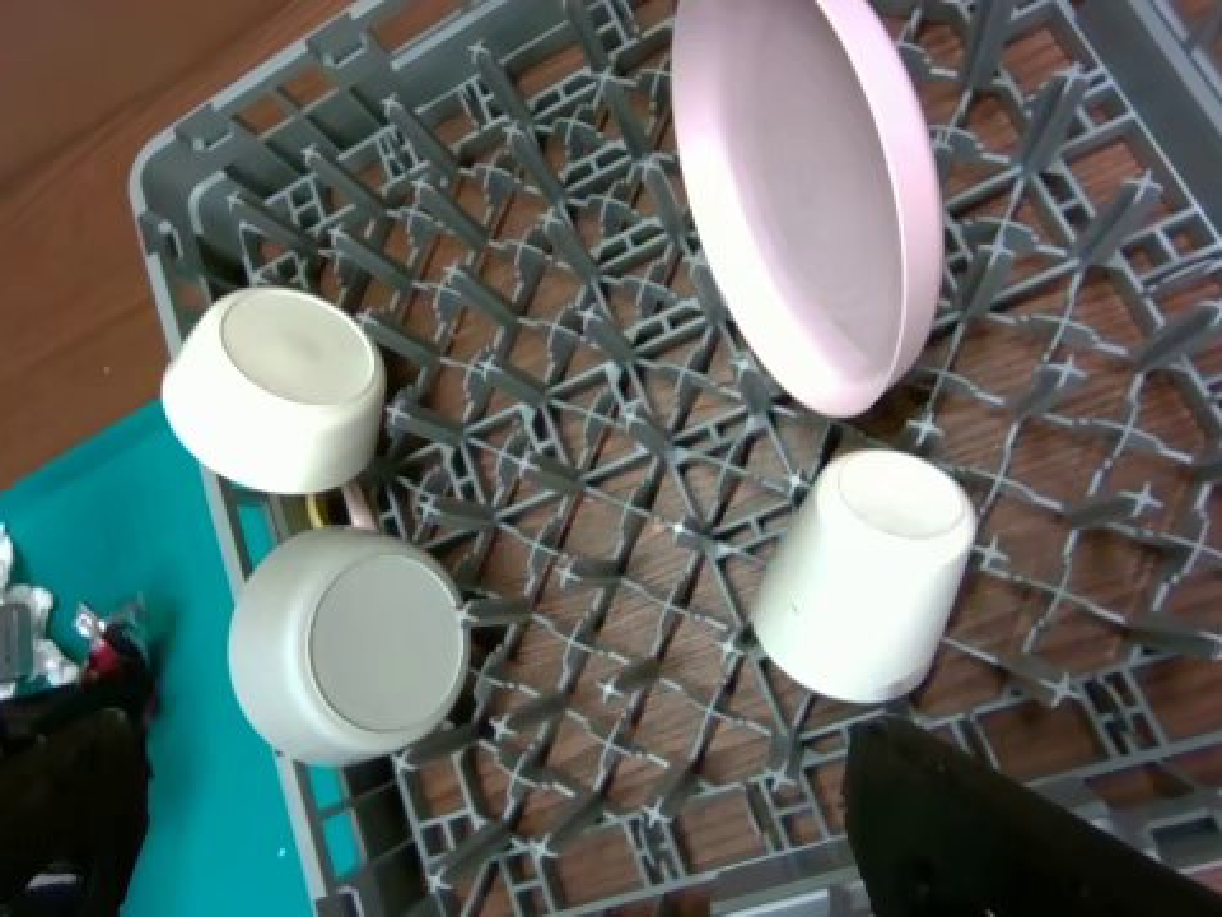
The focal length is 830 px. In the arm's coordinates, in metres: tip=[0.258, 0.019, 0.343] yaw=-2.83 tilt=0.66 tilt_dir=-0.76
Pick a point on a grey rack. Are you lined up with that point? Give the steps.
Grey rack: pixel (515, 100)
Going straight down, the gripper lands at: (732, 618)
Offset right in the image: about -0.101 m
Offset up in the image: about 0.274 m
Image right, in the arm's axes = (cos(yaw), sin(yaw)) = (cos(-2.83), sin(-2.83)) = (-0.952, -0.307)
Image up, in the arm's axes = (-sin(yaw), cos(yaw)) = (0.307, -0.952)
Move = offset right * image right + offset up * image up = -0.101 * (-0.952, -0.307) + 0.274 * (0.307, -0.952) = (0.180, -0.230) m
New position = tip + move = (0.258, 0.019) + (0.180, -0.230) = (0.438, -0.211) m
Distance to move = sqrt(0.180^2 + (-0.230)^2) = 0.292 m
Lined up (within 0.02 m)? 0.292 >= 0.02, so no
